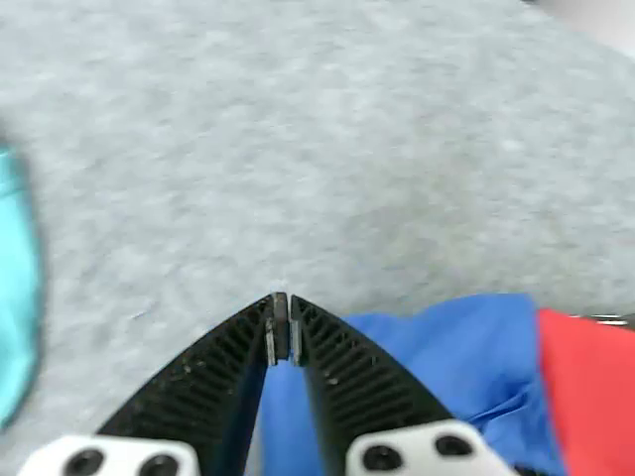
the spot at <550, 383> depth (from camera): 35.0 cm
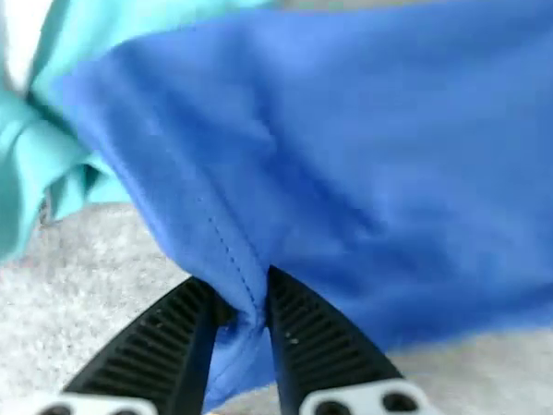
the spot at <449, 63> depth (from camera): 14.6 cm
